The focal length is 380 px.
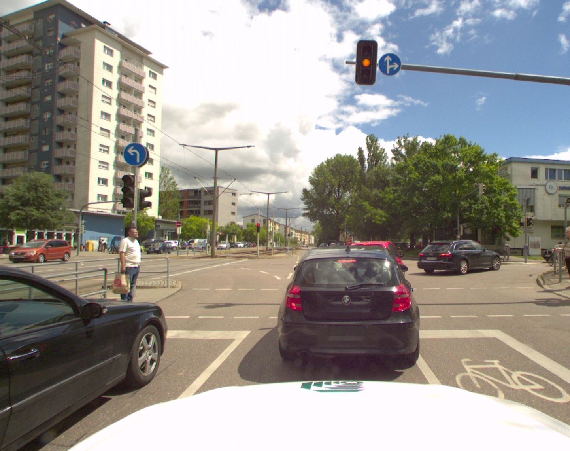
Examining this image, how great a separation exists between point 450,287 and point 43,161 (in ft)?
244

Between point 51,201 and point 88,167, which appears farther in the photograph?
point 88,167

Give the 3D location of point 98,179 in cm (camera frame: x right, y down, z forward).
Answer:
(-3032, -738, 6766)

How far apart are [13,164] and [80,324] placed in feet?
277

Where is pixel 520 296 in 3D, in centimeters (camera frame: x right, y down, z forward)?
(598, 176, 901)

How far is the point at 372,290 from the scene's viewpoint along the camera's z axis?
4.11 m

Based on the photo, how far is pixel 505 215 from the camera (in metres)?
32.3

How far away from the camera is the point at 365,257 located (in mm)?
4248

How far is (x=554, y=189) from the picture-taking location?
3921cm

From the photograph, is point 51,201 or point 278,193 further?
point 278,193

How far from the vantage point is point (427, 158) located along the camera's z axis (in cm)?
3773

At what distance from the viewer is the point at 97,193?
67.3 m

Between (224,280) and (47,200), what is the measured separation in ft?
140

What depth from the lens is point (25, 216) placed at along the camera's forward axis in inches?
1783

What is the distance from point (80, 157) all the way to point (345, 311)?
72.0 meters

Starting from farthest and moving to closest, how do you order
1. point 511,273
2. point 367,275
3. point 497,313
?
point 511,273
point 497,313
point 367,275

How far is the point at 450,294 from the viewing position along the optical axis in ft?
31.9

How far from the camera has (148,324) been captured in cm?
432

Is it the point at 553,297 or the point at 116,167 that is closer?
the point at 553,297

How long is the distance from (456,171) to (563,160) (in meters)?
13.0

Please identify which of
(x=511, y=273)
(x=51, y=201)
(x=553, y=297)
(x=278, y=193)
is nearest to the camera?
(x=553, y=297)

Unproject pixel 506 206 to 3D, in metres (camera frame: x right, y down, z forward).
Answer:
(21.60, -1.81, 34.92)

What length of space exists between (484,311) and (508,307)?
2.72 feet
